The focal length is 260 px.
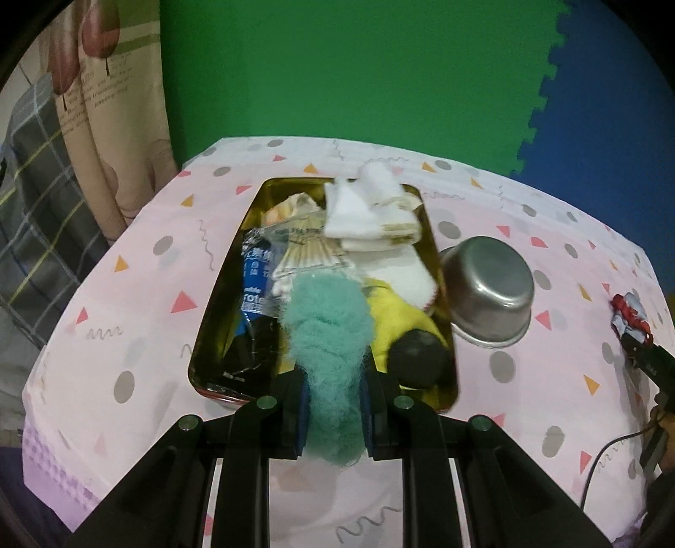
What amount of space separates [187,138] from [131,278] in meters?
0.457

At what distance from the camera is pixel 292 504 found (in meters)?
0.135

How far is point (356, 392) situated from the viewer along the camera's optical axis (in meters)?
0.102

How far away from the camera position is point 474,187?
36.3cm

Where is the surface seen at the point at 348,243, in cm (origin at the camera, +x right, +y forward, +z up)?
(0.8, 18.0, 3.0)

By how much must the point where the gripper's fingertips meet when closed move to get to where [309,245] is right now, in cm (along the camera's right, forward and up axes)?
(-1.9, 5.5, 6.4)

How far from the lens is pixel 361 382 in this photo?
9.8 cm

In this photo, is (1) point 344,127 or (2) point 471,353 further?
(1) point 344,127

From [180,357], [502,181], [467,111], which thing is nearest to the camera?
[180,357]

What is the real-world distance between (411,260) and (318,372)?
0.129m

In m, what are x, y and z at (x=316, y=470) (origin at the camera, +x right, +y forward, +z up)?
(-0.014, 0.152, -0.132)

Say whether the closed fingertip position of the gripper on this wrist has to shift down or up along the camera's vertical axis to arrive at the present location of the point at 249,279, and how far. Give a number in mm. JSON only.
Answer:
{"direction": "up", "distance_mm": 41}

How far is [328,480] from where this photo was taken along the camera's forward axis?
148 millimetres

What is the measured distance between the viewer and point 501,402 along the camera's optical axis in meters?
0.176

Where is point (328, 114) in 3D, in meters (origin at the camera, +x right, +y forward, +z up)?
(-0.015, 0.411, 0.324)

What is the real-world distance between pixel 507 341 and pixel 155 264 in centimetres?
39.6

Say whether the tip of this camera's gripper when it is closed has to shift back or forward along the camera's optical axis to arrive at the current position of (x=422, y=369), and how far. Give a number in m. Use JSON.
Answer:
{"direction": "forward", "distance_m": 0.023}

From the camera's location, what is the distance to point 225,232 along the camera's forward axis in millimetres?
287

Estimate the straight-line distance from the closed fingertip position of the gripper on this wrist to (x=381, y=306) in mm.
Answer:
44

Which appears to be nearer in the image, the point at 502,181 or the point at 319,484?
the point at 319,484

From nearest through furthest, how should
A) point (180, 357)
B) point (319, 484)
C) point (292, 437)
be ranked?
1. point (292, 437)
2. point (319, 484)
3. point (180, 357)

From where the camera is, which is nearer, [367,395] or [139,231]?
[367,395]

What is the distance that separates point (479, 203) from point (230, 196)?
366 millimetres

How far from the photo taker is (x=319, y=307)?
10.9 centimetres

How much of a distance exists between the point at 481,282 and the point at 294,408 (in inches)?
7.60

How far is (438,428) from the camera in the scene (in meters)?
0.063

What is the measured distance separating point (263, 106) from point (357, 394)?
539 mm
